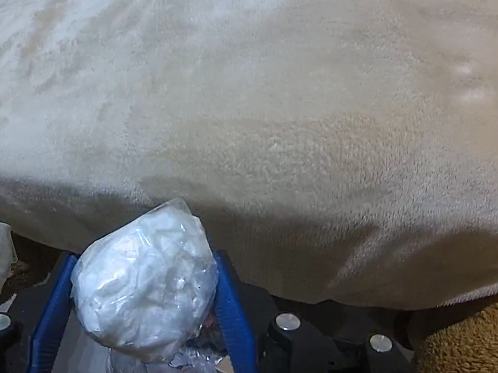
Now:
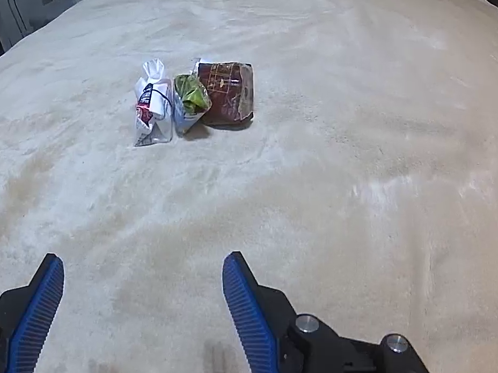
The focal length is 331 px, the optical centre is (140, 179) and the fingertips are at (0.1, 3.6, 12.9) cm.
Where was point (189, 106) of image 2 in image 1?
out of view
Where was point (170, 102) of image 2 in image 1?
out of view
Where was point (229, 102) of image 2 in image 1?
out of view
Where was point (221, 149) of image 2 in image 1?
out of view
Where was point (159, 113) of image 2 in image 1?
out of view
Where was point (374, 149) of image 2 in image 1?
out of view
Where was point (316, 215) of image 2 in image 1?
out of view
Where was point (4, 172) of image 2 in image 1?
[28, 13]
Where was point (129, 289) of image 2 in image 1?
[154, 24]
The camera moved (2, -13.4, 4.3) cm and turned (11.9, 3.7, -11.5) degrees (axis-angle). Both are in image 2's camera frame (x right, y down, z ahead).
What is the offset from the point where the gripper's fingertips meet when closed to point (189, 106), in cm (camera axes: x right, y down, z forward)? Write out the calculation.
Match in image 1: out of view, so can't triangulate
Depth ≈ 28.2 cm
Right of the camera ≈ 4.3 cm
Down from the camera ≈ -6.4 cm
From the fingertips = (right, down, depth) − fingertips = (4.3, -6.4, 28.2) − (0.1, 3.6, 12.9) = (4.2, -10.0, 15.3) cm
Would closing now pinch that exact spot? no
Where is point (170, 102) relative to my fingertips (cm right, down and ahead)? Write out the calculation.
Match in image 1: out of view, so can't triangulate
Depth ≈ 30.6 cm
Right of the camera ≈ 2.9 cm
Down from the camera ≈ -7.4 cm
From the fingertips = (right, down, depth) − fingertips = (2.9, -7.4, 30.6) − (0.1, 3.6, 12.9) = (2.8, -11.0, 17.7) cm
Would closing now pinch that exact spot? no
